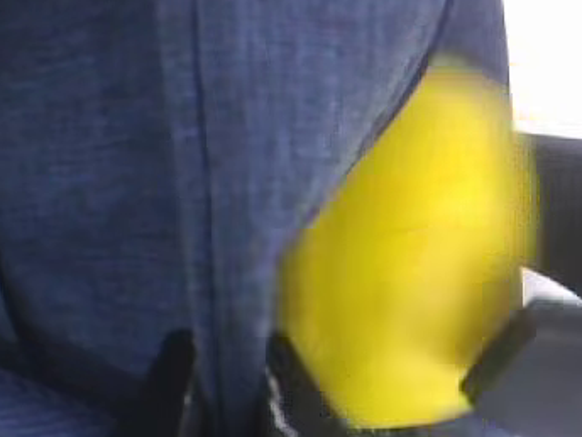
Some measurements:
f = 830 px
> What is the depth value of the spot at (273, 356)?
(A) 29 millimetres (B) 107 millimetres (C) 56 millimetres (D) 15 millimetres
B
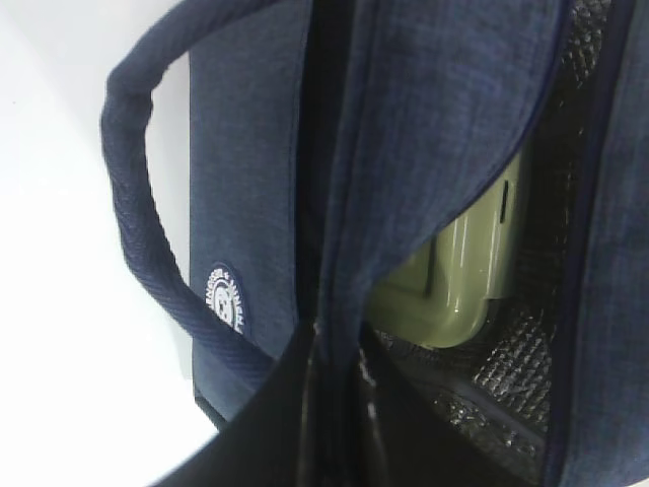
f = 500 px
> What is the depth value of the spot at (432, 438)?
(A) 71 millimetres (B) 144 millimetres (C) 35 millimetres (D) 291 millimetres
A
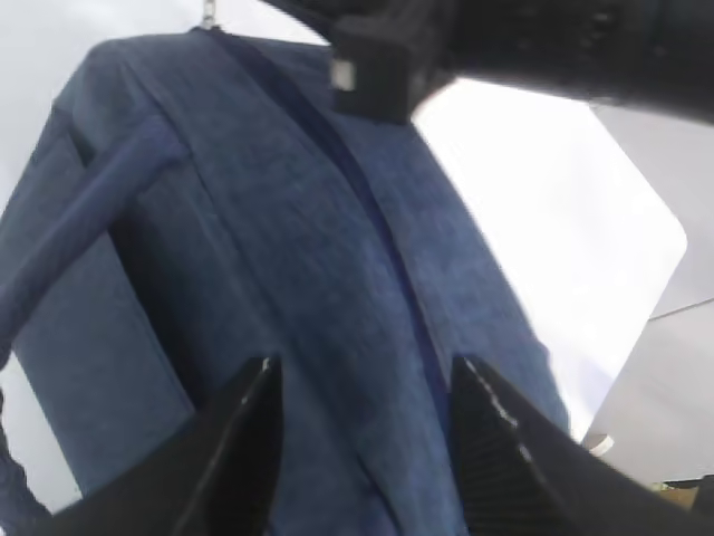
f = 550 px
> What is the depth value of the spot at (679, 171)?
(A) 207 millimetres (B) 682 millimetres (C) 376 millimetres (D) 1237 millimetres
B
